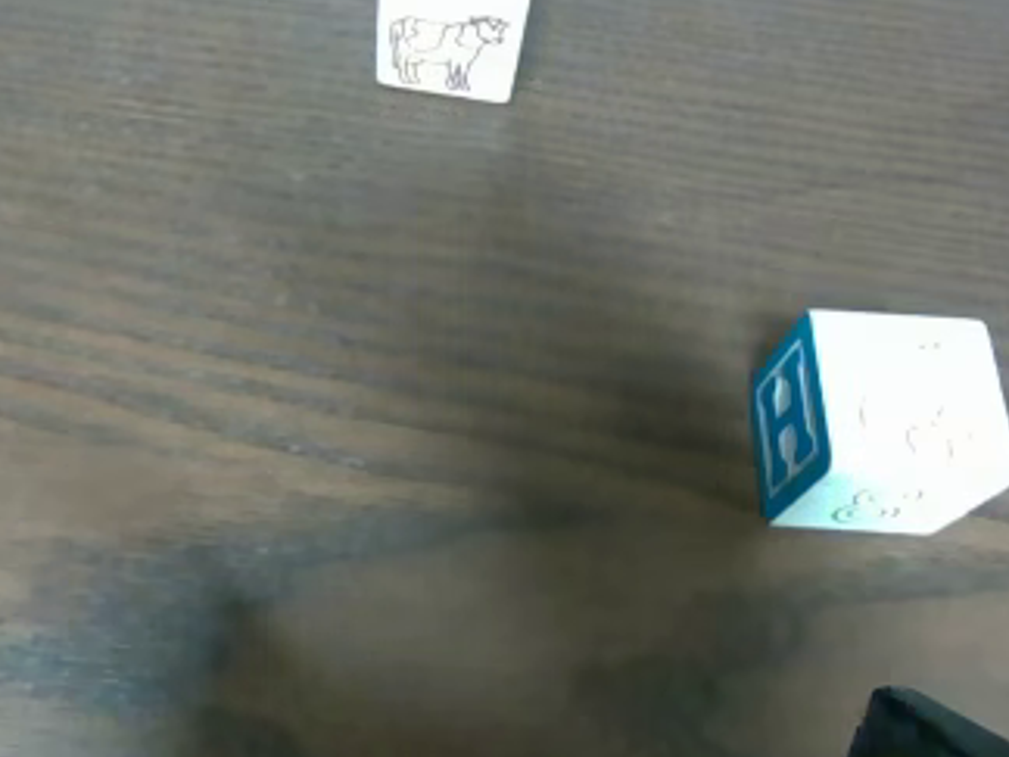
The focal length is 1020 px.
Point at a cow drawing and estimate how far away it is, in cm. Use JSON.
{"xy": [425, 42], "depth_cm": 21.3}
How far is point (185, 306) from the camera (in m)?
0.204
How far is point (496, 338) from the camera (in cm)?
20.4
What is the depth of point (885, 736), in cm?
8.9
